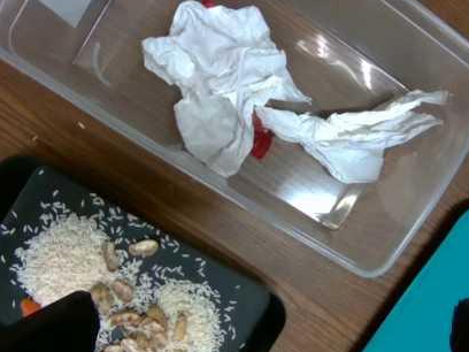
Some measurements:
Prompt: How far to go forward till I'm level with the black tray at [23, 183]?
Response: 8.7 in

Prompt: Determine the left-right offset of the black tray from the fingertips.
Response: Left: 8.8 in

